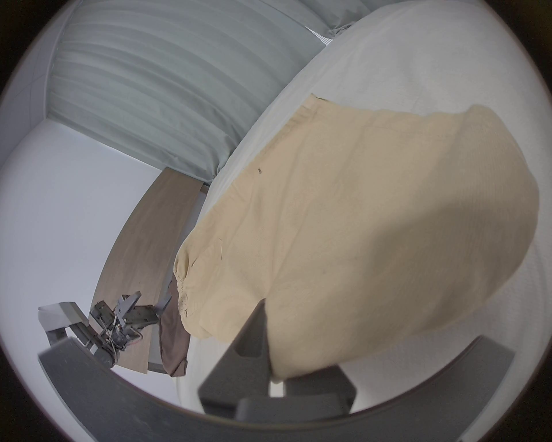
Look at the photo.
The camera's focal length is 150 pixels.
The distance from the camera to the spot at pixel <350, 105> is 15.8 centimeters.
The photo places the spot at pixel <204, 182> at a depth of 131.5 centimeters.
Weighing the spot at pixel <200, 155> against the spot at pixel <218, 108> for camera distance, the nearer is the spot at pixel <218, 108>.
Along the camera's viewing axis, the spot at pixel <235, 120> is 93.3 centimeters out.
